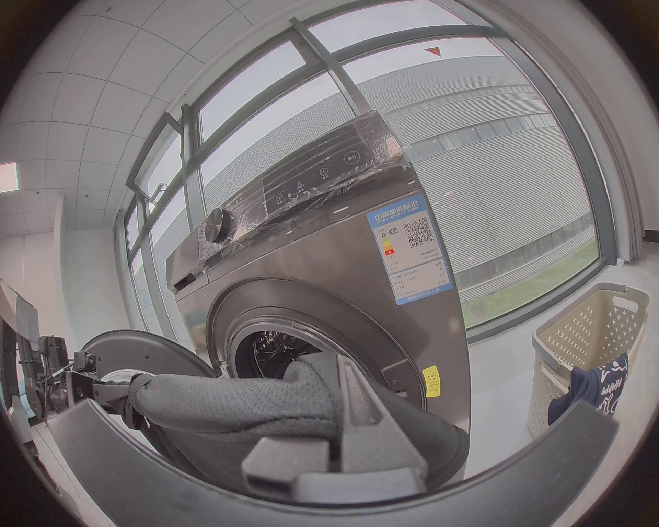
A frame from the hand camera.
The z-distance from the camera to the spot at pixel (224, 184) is 1.27 m.
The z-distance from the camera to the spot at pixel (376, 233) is 0.19 m.
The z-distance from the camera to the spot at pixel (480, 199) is 0.73 m.
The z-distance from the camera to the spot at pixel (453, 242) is 0.81 m.
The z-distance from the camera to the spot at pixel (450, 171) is 0.76 m.
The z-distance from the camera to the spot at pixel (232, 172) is 1.23 m.
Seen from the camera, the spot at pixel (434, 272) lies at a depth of 0.18 m.
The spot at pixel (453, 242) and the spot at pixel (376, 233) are 0.85 m apart.
